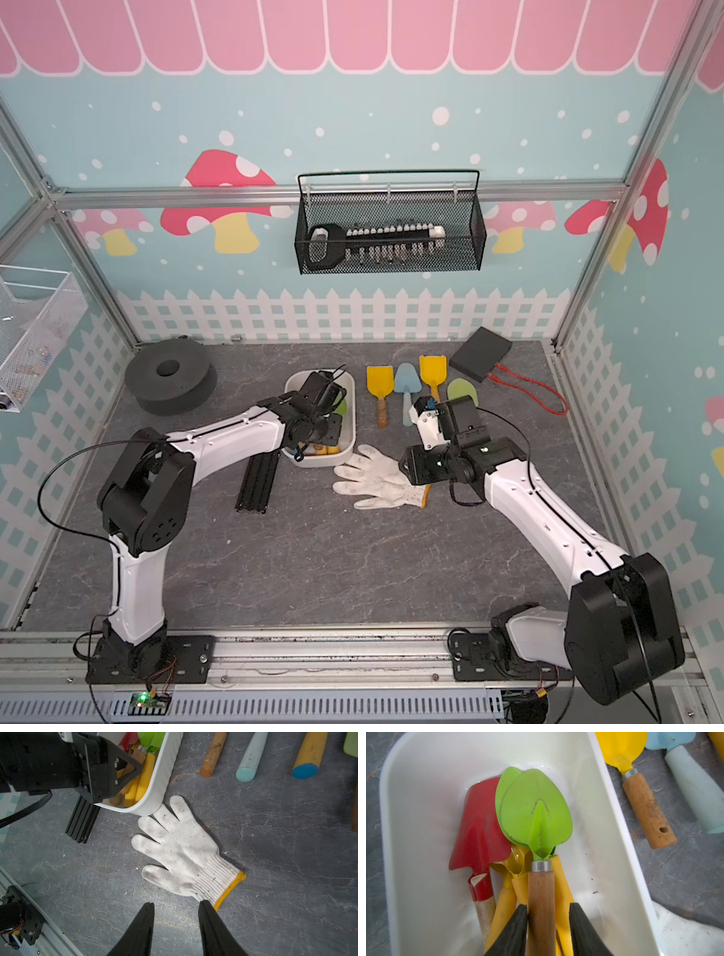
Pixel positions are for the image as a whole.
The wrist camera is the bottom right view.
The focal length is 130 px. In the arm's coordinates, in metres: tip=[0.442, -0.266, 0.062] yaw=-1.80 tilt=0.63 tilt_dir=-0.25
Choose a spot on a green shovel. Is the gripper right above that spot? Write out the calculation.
Green shovel: pixel (534, 809)
Going straight down, the gripper lands at: (546, 911)
Offset right in the image ≈ -0.010 m
Offset up in the image ≈ 0.080 m
Image right, in the arm's axes = (cos(yaw), sin(yaw)) = (cos(-1.80), sin(-1.80)) = (-0.227, -0.974)
Image up, in the arm's axes = (-sin(yaw), cos(yaw)) = (0.974, -0.227)
Move = offset right × image right + offset up × image up = -0.010 × (-0.227, -0.974) + 0.080 × (0.974, -0.227) = (0.080, -0.008) m
Goal = tip + move = (0.442, -0.266) + (0.080, -0.008) = (0.522, -0.274) m
Distance to move = √(0.080² + (-0.008)²) = 0.080 m
Lined up (within 0.02 m)? 0.080 ≥ 0.02, so no
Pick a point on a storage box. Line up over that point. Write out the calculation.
Storage box: pixel (424, 780)
Going straight down, the gripper lands at: (546, 911)
Offset right in the image ≈ -0.112 m
Offset up in the image ≈ 0.104 m
Image right, in the arm's axes = (cos(yaw), sin(yaw)) = (cos(-1.80), sin(-1.80)) = (-0.227, -0.974)
Image up, in the arm's axes = (-sin(yaw), cos(yaw)) = (0.974, -0.227)
Move = offset right × image right + offset up × image up = -0.112 × (-0.227, -0.974) + 0.104 × (0.974, -0.227) = (0.127, 0.085) m
Goal = tip + move = (0.442, -0.266) + (0.127, 0.085) = (0.569, -0.181) m
Distance to move = √(0.127² + 0.085²) = 0.153 m
Already lined up (within 0.02 m)? 0.153 ≥ 0.02, so no
